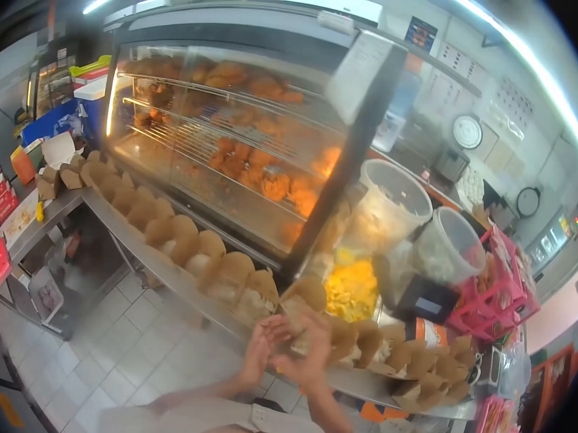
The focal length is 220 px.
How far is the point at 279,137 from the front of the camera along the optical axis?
1.943ft

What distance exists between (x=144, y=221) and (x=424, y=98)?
6.704 ft

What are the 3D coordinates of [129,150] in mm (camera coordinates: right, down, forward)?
(-564, -246, 622)

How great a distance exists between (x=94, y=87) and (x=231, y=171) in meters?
0.789

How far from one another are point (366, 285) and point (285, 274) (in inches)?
11.53

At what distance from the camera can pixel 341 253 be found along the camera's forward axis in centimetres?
71.2

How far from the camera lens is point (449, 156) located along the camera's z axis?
151.0cm

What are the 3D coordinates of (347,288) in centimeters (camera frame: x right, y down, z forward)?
(18.0, 21.7, 63.6)

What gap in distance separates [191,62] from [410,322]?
0.980 m

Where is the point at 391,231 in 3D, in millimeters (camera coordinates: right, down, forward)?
(342, 48, 680)

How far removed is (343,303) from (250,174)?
18.18 inches

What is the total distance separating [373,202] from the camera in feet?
2.410

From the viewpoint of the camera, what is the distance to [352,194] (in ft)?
2.181

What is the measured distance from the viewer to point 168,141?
0.664m

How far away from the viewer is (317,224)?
439 millimetres

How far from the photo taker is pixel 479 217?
1396mm

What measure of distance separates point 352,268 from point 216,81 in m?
0.659

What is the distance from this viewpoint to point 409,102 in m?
1.453
